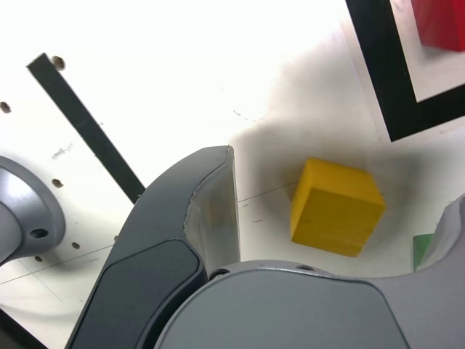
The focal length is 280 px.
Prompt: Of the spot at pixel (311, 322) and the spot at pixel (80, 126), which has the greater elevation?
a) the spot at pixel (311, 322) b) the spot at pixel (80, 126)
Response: a) the spot at pixel (311, 322)

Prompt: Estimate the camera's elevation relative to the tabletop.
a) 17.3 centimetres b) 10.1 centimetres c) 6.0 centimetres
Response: a) 17.3 centimetres

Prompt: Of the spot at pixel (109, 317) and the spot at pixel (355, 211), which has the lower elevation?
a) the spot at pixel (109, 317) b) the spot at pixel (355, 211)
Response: b) the spot at pixel (355, 211)

